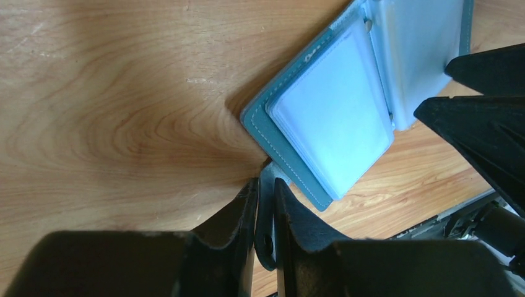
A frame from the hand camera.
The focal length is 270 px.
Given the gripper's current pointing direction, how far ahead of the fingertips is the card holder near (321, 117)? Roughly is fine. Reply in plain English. About 19 mm along the axis.
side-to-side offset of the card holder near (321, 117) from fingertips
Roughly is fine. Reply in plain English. 29 mm right, more or less.
